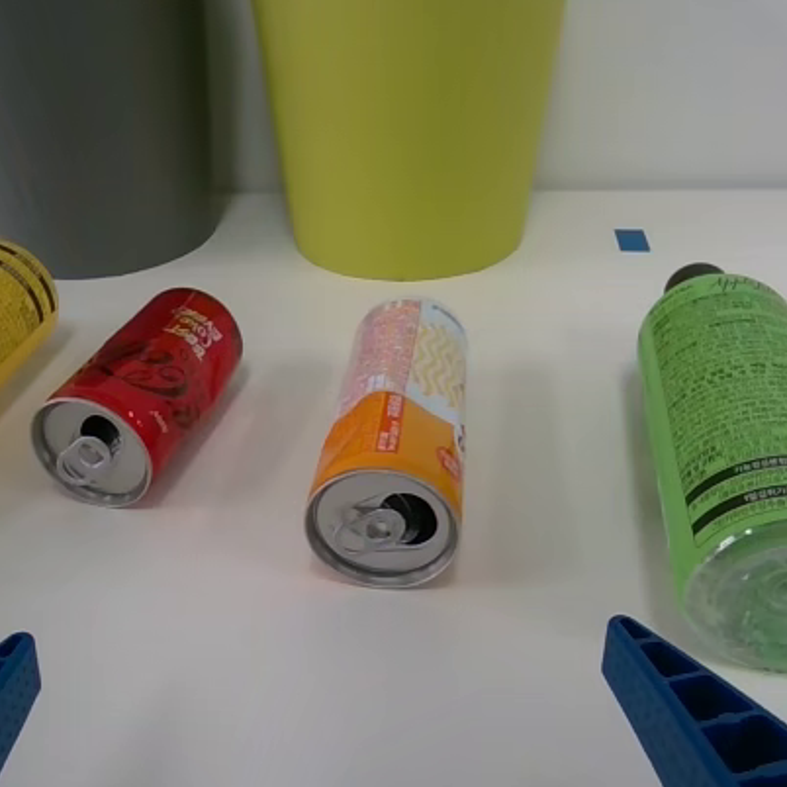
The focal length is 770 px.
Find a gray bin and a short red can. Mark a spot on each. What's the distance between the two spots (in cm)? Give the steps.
Gray bin: at (59, 53), depth ≈ 41.3 cm
Short red can: at (138, 388), depth ≈ 30.3 cm
Difference across the image ≈ 20.0 cm
Depth difference = 41.3 - 30.3 = 11.0 cm
Straight-line distance = sqrt(difference across the image^2 + depth difference^2) = sqrt(20.0^2 + 11.0^2) = 22.8 cm
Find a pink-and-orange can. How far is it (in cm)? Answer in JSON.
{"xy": [394, 439], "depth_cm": 25.6}
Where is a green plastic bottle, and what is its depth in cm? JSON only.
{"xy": [739, 451], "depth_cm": 22.8}
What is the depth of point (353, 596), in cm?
26.9
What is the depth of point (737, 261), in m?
0.473
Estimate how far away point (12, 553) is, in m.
0.297
